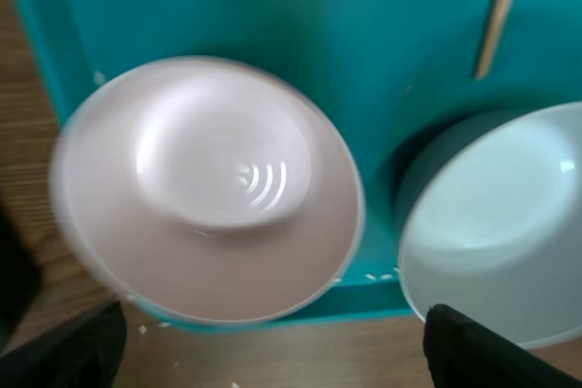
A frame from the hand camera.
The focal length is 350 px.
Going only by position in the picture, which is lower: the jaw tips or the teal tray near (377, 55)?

The jaw tips are lower in the picture.

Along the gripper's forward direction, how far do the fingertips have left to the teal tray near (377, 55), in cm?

The teal tray near (377, 55) is 10.3 cm ahead.

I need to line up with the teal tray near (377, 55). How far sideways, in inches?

Roughly 1.9 in to the right.

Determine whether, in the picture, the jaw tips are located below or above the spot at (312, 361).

The jaw tips appear above the spot at (312, 361) in the picture.

